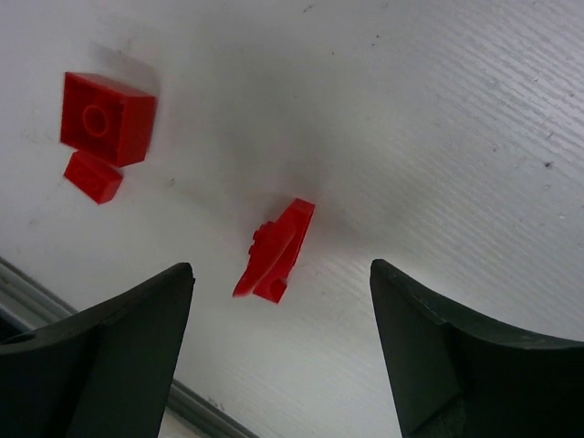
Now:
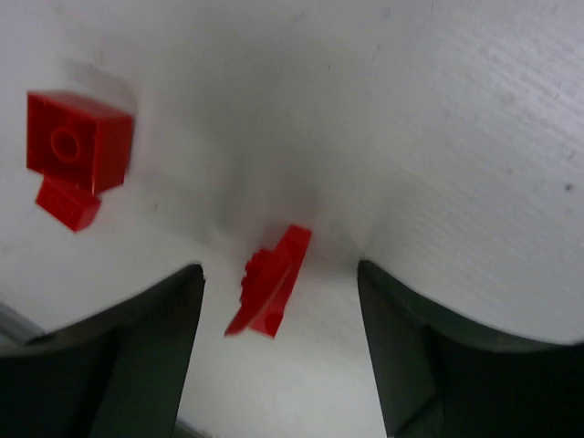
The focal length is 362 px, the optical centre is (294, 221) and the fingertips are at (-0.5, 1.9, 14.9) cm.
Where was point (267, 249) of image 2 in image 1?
[273, 221]
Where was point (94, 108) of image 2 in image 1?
[122, 88]
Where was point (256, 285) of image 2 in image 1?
[260, 253]
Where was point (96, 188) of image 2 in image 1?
[120, 161]
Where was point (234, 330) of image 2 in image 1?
[240, 293]
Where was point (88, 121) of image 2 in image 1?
[116, 100]
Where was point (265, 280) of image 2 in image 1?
[270, 249]
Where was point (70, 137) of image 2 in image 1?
[100, 114]
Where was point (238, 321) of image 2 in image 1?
[244, 285]
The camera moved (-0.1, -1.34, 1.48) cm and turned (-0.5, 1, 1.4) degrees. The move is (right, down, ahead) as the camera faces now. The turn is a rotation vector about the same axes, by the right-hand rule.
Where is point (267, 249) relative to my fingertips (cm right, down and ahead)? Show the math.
In image 1: (273, 221)
Lens distortion: small
Without the rotation = (273, 221) rotated by (0.5, -1, -1.4) degrees = (267, 218)
Disparity in y = 218 - 249 = -31 px
Pixels from centre = 218 - 221 = -3 px
Depth = (focal length * move down - pixels from centre * move ahead) / disparity = (362 * (-1.34) - (-3) * 1.48) / (-31) = (-485.08 - (-4.44)) / (-31) = -480.64 / (-31) = 15.5 cm
Right of the camera = (x - centre x) * depth / focal length = (267 - 294) * 15.5 / 362 = -1.2 cm
Down from the camera = (y - centre y) * depth / focal length = (249 - 221) * 15.5 / 362 = 1.2 cm
Offset = (right, down, depth) - fingertips = (-1.2, 1.2, 15.5) - (-0.5, 1.9, 14.9) = (-0.7, -0.7, 0.6) cm
Between the fingers? maybe
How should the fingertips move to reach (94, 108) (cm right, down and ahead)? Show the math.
In image 1: (122, 88)
Lens distortion: small
Without the rotation = (122, 88) rotated by (0.5, -1, -1.4) degrees = (110, 88)
Disparity in y = 88 - 108 = -20 px
Pixels from centre = 88 - 221 = -133 px
Depth = (focal length * move down - pixels from centre * move ahead) / disparity = (362 * (-1.34) - (-133) * 1.48) / (-20) = (-485.08 - (-196.84)) / (-20) = -288.24 / (-20) = 14.4 cm
Right of the camera = (x - centre x) * depth / focal length = (94 - 294) * 14.4 / 362 = -8.0 cm
Down from the camera = (y - centre y) * depth / focal length = (108 - 221) * 14.4 / 362 = -4.5 cm
Offset = (right, down, depth) - fingertips = (-8.0, -4.5, 14.4) - (-0.5, 1.9, 14.9) = (-7.5, -6.4, -0.5) cm
Between the fingers? no
